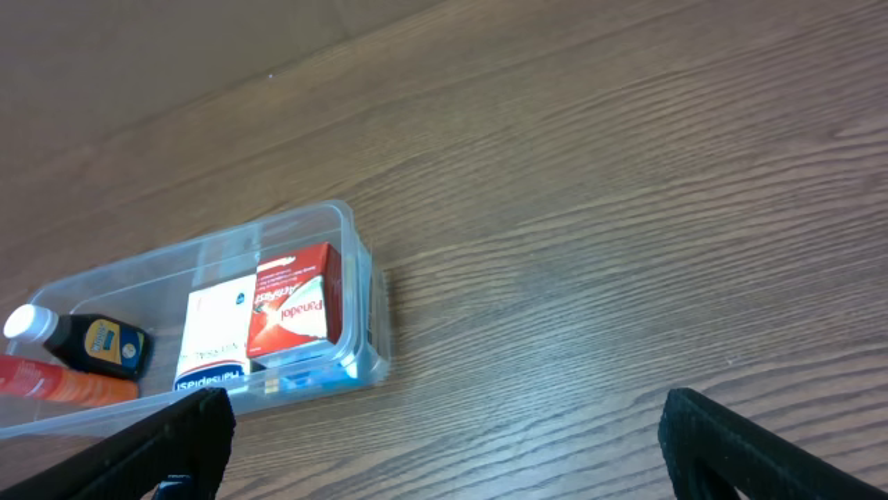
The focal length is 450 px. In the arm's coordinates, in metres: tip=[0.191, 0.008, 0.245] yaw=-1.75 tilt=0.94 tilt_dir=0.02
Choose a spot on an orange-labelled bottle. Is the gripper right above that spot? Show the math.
Orange-labelled bottle: at (32, 379)
Where the gripper would land: (537, 466)
Offset right in the picture ≈ -0.389 m
Offset up in the picture ≈ 0.057 m
Picture right, in the arm's axes = (cos(yaw), sin(yaw)) = (cos(-1.75), sin(-1.75)) = (-0.178, -0.984)
Picture up, in the arm's axes = (-sin(yaw), cos(yaw)) = (0.984, -0.178)
Move = offset right × picture right + offset up × picture up = -0.389 × (-0.178, -0.984) + 0.057 × (0.984, -0.178) = (0.125, 0.373) m
New position = tip + move = (0.191, 0.008) + (0.125, 0.373) = (0.316, 0.381) m
Length of the move = √(0.125² + 0.373²) = 0.393 m
Lined up (within 0.02 m)? 0.393 ≥ 0.02, so no
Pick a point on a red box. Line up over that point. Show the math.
Red box: at (297, 299)
Where the gripper would land: (537, 466)
Offset right in the picture ≈ -0.170 m
Offset up in the picture ≈ 0.115 m
Picture right, in the arm's axes = (cos(yaw), sin(yaw)) = (cos(-1.75), sin(-1.75)) = (-0.178, -0.984)
Picture up, in the arm's axes = (-sin(yaw), cos(yaw)) = (0.984, -0.178)
Move = offset right × picture right + offset up × picture up = -0.170 × (-0.178, -0.984) + 0.115 × (0.984, -0.178) = (0.143, 0.147) m
New position = tip + move = (0.191, 0.008) + (0.143, 0.147) = (0.334, 0.155) m
Length of the move = √(0.143² + 0.147²) = 0.205 m
Lined up already (within 0.02 m)? 0.205 ≥ 0.02, so no
